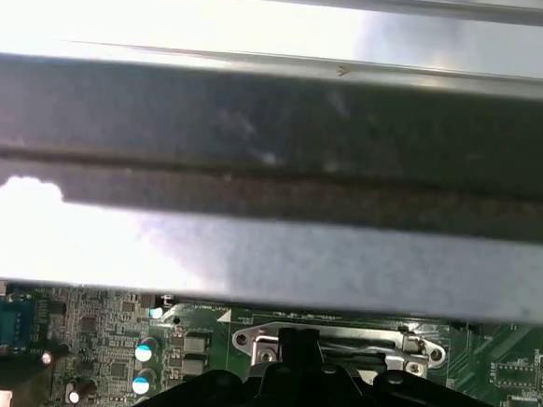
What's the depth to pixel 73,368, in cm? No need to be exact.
around 18 centimetres

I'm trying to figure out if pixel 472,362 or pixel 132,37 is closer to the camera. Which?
pixel 472,362

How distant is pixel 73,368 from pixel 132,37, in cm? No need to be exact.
around 18 centimetres

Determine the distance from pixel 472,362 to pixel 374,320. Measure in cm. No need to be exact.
around 5 centimetres

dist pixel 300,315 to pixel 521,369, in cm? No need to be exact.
around 11 centimetres

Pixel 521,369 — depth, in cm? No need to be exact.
around 18 centimetres

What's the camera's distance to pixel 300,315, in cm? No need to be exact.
around 18 centimetres

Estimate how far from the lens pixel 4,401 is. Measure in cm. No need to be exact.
around 15 centimetres

